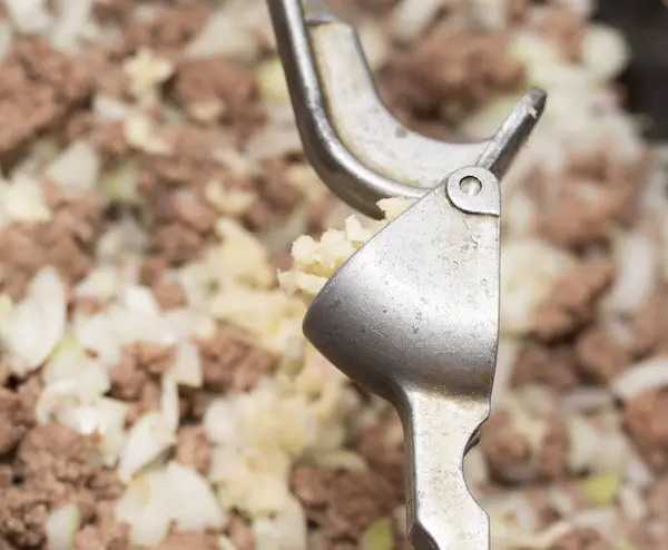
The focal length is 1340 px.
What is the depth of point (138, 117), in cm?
28.7
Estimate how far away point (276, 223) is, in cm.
29.3
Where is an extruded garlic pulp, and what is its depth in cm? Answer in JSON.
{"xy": [333, 249], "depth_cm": 20.7}
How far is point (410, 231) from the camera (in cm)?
19.8
